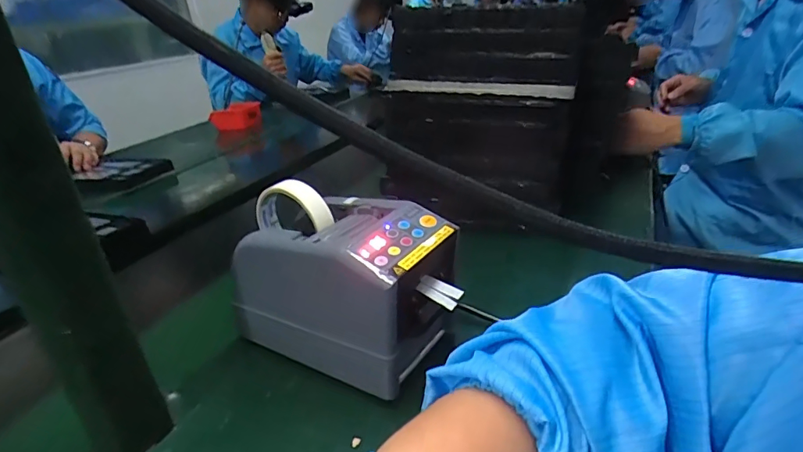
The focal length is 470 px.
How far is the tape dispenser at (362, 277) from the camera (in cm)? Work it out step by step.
Edge pixels: (239, 242), (445, 334)
Physical size ≈ 20.2 cm
Size in pixels = √((445 - 239)² + (334 - 242)²) = 226 px
Distance from the camera = focal length · physical size / size in pixels = 470 · 20.2 / 226 = 42.0 cm
